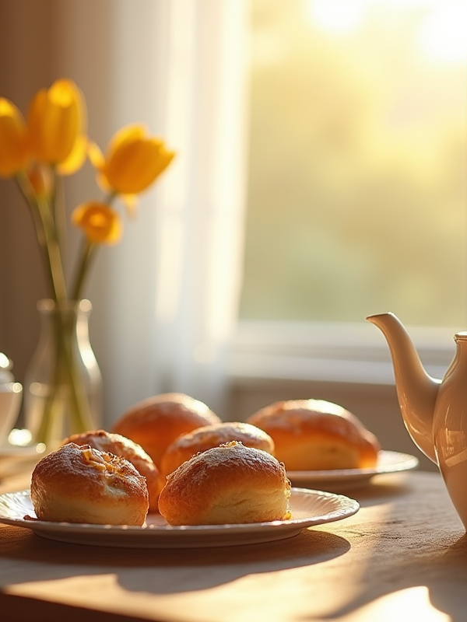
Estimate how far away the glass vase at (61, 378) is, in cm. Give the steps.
Edges: (52, 299), (52, 448)
Real span ~ 19.6 cm
Span in the image = 448 - 299 = 149 px
Focal length ~ 1050 px
Distance = focal length * real span / span in the image = 1050 * 19.6 / 149 = 138.1 cm
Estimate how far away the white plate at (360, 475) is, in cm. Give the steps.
Edges: (292, 486), (416, 458)
Real span ~ 13.5 cm
Span in the image = sqrt((416 - 292)**2 + (486 - 458)**2) = 127 px
Distance = focal length * real span / span in the image = 1050 * 13.5 / 127 = 111.6 cm
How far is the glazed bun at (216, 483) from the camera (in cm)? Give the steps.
Edges: (160, 493), (290, 487)
Real span ~ 10.1 cm
Span in the image = sqrt((290 - 160)**2 + (493 - 487)**2) = 130 px
Distance = focal length * real span / span in the image = 1050 * 10.1 / 130 = 81.6 cm
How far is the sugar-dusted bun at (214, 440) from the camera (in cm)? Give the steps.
Edges: (160, 461), (272, 438)
Real span ~ 10.7 cm
Span in the image = sqrt((272 - 160)**2 + (461 - 438)**2) = 114 px
Distance = focal length * real span / span in the image = 1050 * 10.7 / 114 = 98.6 cm
